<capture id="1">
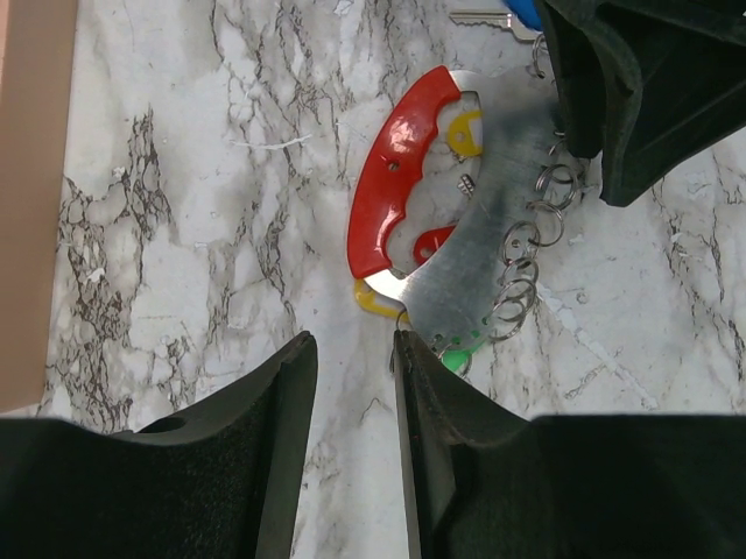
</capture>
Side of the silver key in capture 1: right.
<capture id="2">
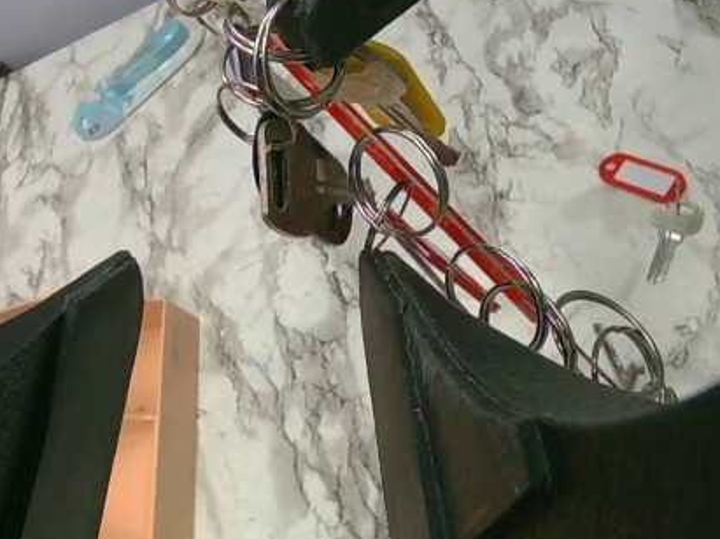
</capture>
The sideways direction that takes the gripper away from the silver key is left.
